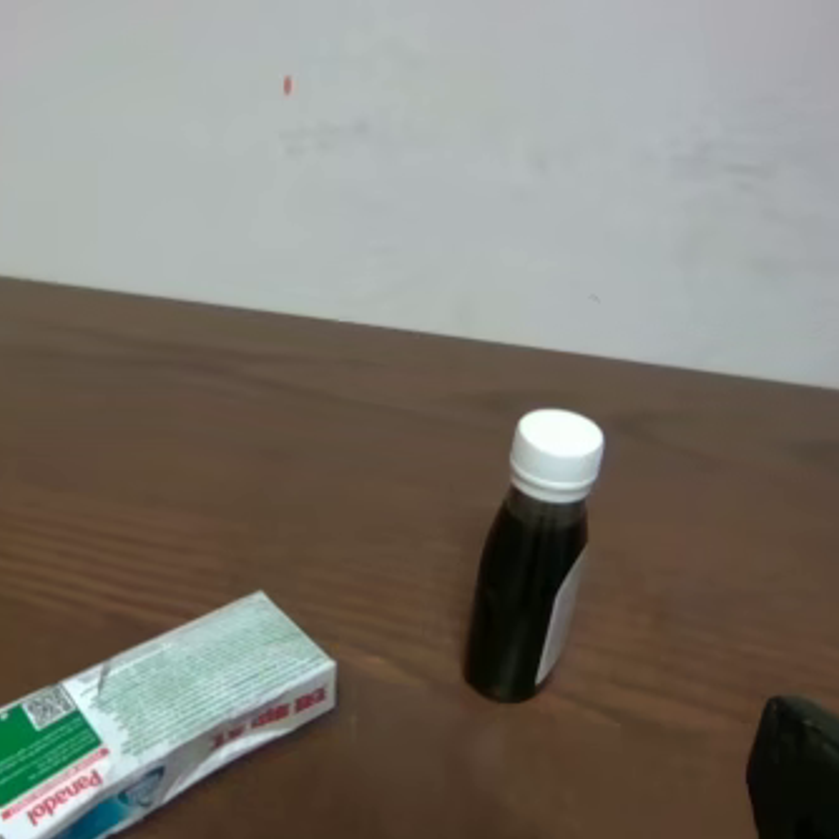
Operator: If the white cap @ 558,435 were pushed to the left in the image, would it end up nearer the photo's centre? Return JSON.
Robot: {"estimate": "yes"}
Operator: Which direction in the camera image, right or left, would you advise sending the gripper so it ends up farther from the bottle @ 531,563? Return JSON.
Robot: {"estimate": "left"}
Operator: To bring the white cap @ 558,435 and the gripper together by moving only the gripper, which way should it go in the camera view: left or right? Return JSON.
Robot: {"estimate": "right"}
